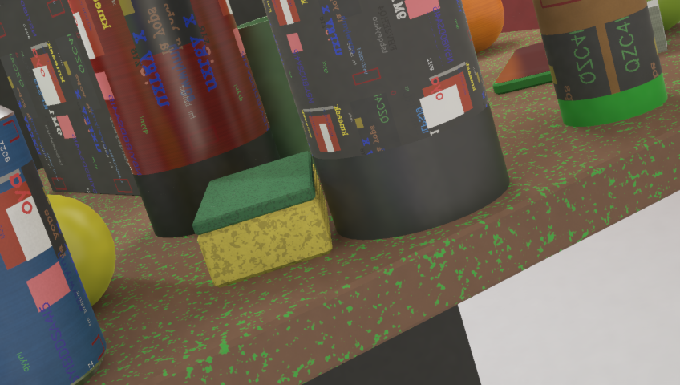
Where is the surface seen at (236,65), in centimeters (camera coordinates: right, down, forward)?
(-6.0, -7.3, 53.5)

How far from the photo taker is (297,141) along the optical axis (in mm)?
581

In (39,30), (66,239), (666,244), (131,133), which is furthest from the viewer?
(666,244)

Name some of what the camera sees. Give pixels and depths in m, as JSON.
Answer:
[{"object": "sponge", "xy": [263, 220], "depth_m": 0.416}]

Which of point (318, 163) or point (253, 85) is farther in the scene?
point (253, 85)

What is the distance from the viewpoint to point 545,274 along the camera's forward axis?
2041 mm

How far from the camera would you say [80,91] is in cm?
71.3

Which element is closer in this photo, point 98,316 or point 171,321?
point 171,321

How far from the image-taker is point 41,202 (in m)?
0.354

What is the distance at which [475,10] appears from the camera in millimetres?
839

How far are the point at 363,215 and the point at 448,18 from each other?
0.312 feet

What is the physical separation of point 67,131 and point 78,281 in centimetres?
42.4

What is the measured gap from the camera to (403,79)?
1.304 ft

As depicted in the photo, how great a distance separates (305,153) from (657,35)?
0.917ft

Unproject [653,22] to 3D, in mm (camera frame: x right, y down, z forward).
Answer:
(210, -114, 622)

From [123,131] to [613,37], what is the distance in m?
0.275

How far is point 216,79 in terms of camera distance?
1.716 ft

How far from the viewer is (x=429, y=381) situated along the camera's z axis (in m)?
1.306
